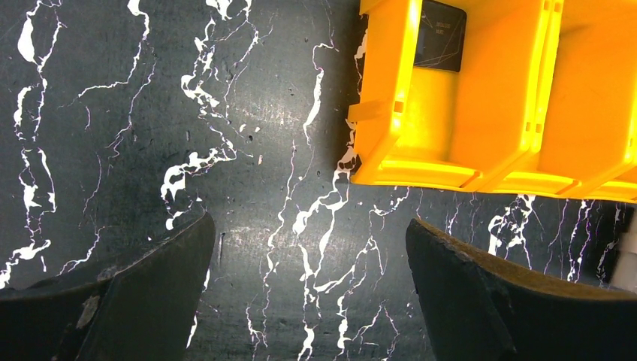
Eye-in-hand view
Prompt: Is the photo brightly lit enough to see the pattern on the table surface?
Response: Yes, it's clearly visible

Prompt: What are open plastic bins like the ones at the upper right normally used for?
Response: Storing and sorting small items

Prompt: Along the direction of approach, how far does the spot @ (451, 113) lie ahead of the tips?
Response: About 16.6 centimetres.

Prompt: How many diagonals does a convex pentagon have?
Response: A convex pentagon has five diagonals.

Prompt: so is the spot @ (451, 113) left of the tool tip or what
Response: No.

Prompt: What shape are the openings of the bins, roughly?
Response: Roughly rectangular

